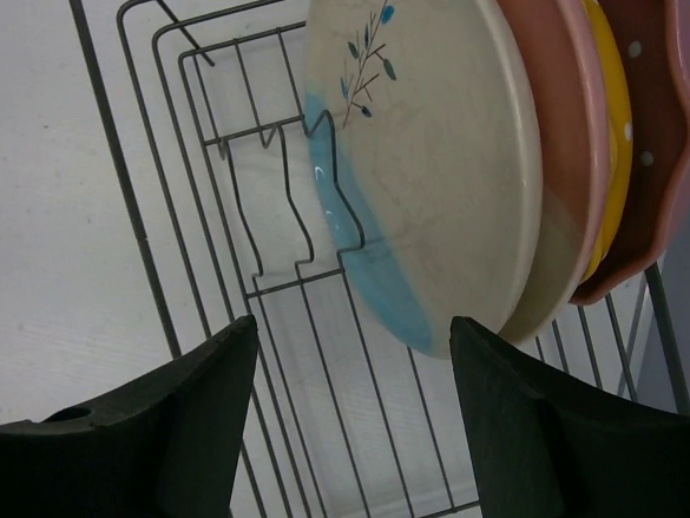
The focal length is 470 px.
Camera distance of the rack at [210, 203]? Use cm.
34.3
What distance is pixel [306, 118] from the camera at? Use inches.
12.6
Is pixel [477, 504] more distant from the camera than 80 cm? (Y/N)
N.
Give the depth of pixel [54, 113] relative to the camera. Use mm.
339
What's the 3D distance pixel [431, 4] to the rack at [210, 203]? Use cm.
22.5
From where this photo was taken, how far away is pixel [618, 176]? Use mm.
164
